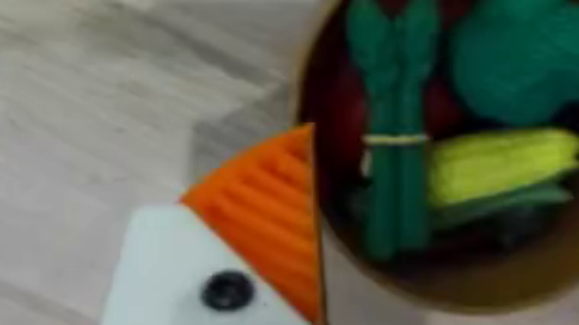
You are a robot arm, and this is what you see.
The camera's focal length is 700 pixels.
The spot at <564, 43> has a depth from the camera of 9.0 inches.
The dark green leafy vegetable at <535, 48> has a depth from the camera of 9.1 inches.
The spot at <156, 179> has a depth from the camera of 13.0 inches.
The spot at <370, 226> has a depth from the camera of 10.2 inches.
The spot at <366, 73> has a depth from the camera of 9.9 inches.
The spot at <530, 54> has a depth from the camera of 9.1 inches.
